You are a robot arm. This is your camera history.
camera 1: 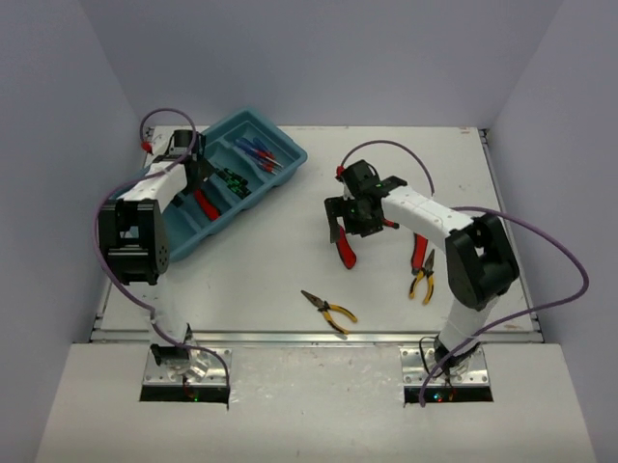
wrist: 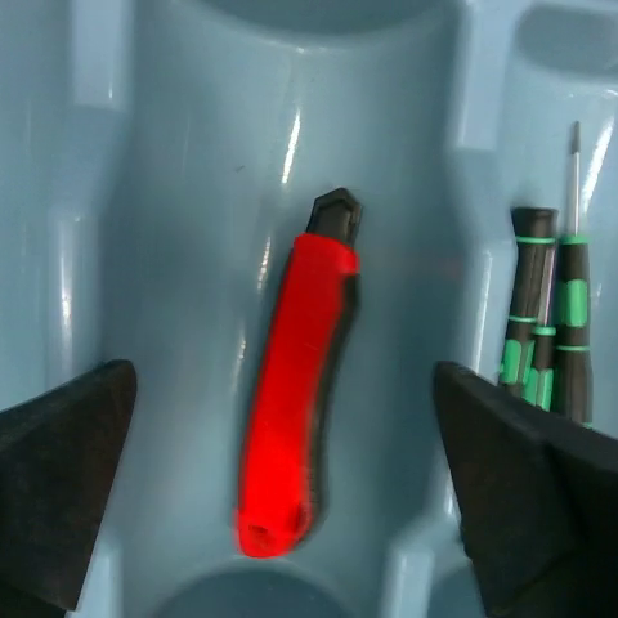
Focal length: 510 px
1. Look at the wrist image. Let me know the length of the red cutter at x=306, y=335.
approx. 15.8 cm
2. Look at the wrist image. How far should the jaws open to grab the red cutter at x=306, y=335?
approx. 3.1 cm
